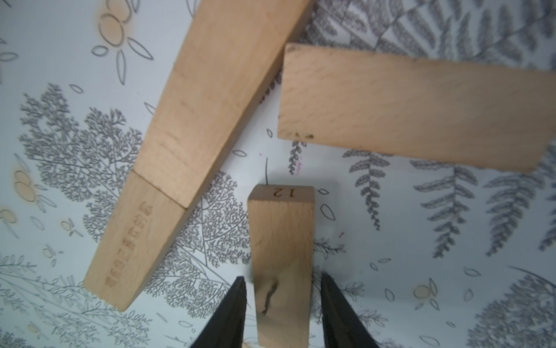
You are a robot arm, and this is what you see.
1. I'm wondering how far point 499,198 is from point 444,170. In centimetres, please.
2.4 cm
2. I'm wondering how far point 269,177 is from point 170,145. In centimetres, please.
3.8 cm
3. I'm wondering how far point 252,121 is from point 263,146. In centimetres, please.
1.0 cm
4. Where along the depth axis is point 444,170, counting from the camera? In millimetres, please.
73 mm
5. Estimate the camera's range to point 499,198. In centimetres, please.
7.4 cm
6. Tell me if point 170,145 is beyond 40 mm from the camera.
Yes
